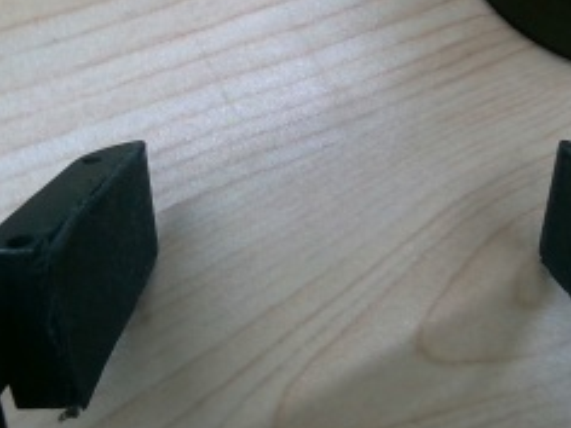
Q1. What's the camera's distance to the point at 349,395?
A1. The image puts the point at 349,395 at a depth of 0.096 meters.

Q2. What's the camera's distance to the point at 301,56?
A2. The image puts the point at 301,56 at a depth of 0.117 meters.

Q3. What's the camera's distance to the point at 548,61?
A3. The image puts the point at 548,61 at a depth of 0.116 meters.

Q4. What's the camera's distance to the point at 54,245?
A4. The image puts the point at 54,245 at a depth of 0.064 meters.

